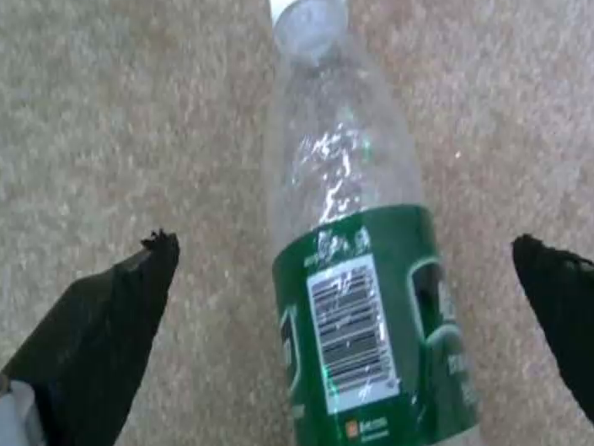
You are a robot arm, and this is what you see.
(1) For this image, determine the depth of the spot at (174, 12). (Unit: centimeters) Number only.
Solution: 20.0
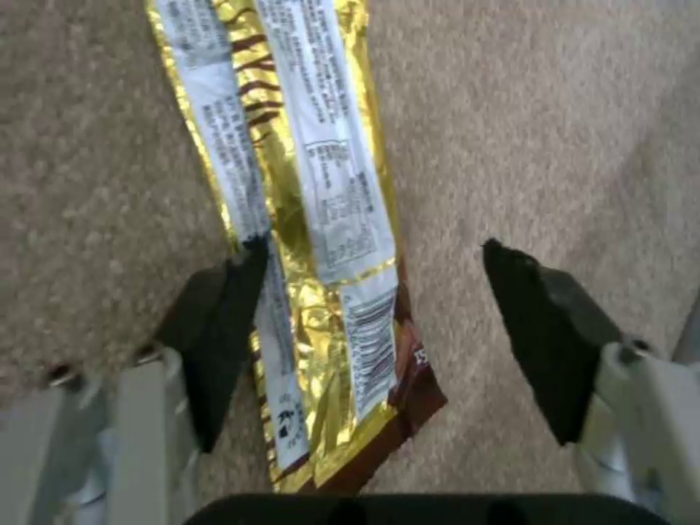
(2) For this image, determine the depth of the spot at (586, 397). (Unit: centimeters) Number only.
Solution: 8.2
